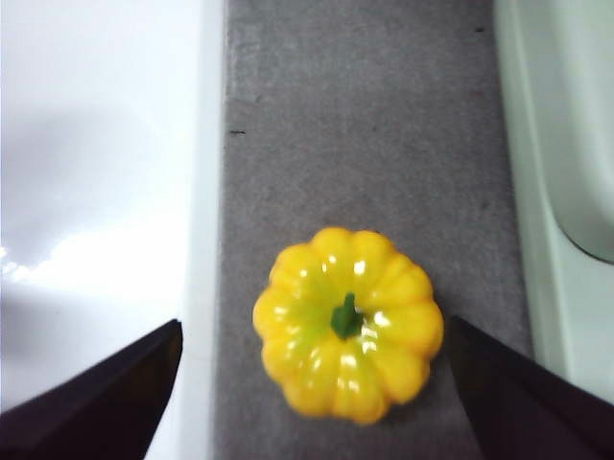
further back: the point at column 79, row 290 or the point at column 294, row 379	the point at column 79, row 290
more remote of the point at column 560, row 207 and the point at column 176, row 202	the point at column 176, row 202
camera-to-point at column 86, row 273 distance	227 mm
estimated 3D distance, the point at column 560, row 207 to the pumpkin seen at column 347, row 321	93 mm
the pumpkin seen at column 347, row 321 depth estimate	165 mm
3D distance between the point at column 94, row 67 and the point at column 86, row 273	123 mm
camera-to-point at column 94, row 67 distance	256 mm
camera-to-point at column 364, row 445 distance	205 mm
